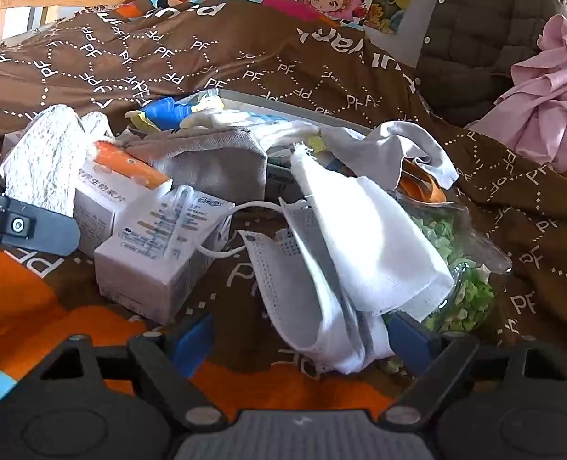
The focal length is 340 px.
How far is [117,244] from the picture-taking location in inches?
7.46

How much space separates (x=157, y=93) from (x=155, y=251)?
37.5cm

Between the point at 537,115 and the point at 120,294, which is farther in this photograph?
the point at 537,115

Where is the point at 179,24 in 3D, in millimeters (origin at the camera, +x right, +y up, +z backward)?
(-224, 433, -601)

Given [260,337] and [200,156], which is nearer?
[260,337]

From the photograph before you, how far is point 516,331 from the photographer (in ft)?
0.73

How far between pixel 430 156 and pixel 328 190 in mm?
164

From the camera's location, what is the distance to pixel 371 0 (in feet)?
3.17

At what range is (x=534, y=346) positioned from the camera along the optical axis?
0.07 meters

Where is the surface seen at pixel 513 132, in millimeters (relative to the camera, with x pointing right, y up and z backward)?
(378, 165, -455)

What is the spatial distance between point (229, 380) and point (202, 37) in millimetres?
648

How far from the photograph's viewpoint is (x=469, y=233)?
9.44 inches

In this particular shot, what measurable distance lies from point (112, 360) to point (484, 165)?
552mm

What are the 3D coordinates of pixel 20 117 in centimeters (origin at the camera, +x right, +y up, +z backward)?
(-28.7, 12.2, -27.3)

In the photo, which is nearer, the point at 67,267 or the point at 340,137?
the point at 67,267

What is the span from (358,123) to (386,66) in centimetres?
21.5

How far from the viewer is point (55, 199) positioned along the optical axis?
17.1cm

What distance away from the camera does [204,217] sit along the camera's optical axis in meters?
0.24

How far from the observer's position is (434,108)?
0.77 meters

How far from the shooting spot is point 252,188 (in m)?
0.29

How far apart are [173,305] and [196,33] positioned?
0.61 metres

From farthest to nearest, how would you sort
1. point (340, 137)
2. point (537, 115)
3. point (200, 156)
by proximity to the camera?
1. point (537, 115)
2. point (340, 137)
3. point (200, 156)

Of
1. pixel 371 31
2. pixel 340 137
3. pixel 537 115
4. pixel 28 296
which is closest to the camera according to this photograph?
pixel 28 296
